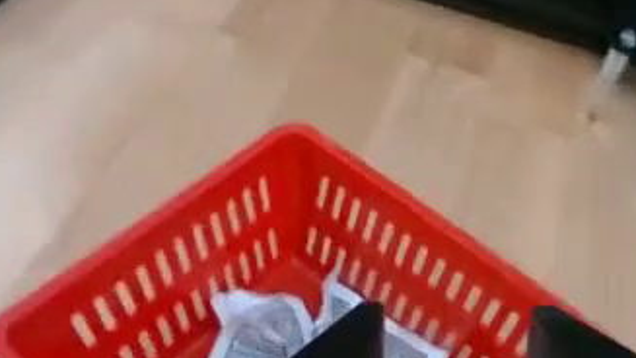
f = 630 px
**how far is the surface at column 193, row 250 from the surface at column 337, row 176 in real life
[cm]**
5.3cm

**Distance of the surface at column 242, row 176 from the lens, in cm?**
21.1cm

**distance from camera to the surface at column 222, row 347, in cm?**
19.9cm

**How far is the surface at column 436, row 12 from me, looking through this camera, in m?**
0.385m

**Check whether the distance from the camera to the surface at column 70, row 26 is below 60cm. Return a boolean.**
true

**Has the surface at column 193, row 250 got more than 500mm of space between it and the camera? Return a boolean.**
false

